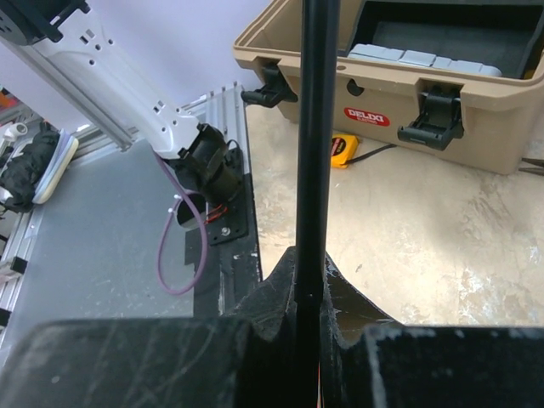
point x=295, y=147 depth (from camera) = 66.7 cm
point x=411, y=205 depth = 50.2 cm
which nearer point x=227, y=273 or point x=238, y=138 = point x=227, y=273
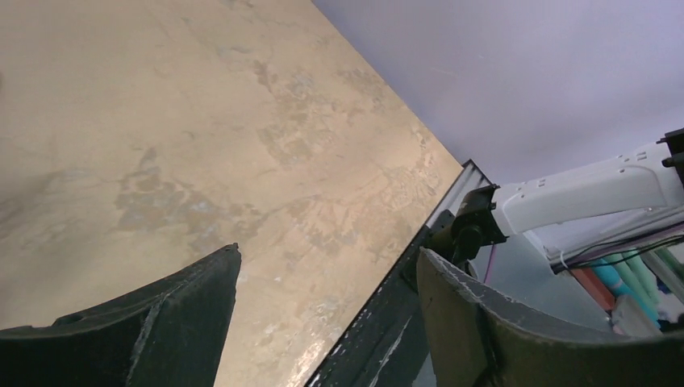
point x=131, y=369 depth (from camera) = 7.1 cm
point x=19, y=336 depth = 4.8 cm
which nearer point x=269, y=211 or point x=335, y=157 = point x=269, y=211
